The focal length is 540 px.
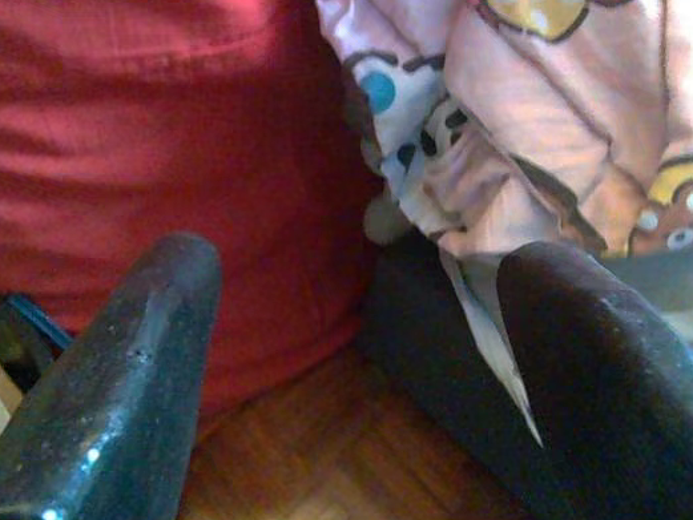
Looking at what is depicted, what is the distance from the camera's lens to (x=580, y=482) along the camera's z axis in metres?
0.078

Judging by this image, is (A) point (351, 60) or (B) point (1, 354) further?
(B) point (1, 354)

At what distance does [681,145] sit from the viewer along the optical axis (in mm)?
248

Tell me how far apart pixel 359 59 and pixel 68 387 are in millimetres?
296

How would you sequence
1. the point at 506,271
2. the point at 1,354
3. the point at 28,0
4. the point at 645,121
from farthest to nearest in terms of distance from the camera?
the point at 1,354 > the point at 645,121 > the point at 28,0 > the point at 506,271

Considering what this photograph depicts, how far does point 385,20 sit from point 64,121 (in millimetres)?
201

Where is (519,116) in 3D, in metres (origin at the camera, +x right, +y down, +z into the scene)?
(0.093, -0.078, 0.288)

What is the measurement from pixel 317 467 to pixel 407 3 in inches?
19.32

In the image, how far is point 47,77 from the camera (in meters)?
0.256

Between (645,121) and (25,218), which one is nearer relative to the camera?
(645,121)

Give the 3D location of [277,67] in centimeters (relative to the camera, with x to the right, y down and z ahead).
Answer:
(-4.9, -13.3, 35.9)

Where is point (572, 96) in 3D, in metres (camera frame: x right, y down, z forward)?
(0.119, -0.086, 0.280)

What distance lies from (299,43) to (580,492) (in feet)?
1.129

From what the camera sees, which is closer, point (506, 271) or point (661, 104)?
point (506, 271)

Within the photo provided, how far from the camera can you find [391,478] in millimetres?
607

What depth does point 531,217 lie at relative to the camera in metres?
0.293

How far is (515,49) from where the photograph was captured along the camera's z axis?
290 mm

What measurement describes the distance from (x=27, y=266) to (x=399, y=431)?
44.8 centimetres

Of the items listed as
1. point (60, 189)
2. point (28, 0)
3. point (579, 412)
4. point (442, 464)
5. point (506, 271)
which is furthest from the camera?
point (442, 464)

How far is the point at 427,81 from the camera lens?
0.316 metres

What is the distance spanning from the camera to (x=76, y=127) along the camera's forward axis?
0.946 feet

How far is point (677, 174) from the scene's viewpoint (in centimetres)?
24.8

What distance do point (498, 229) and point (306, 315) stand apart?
1.057ft
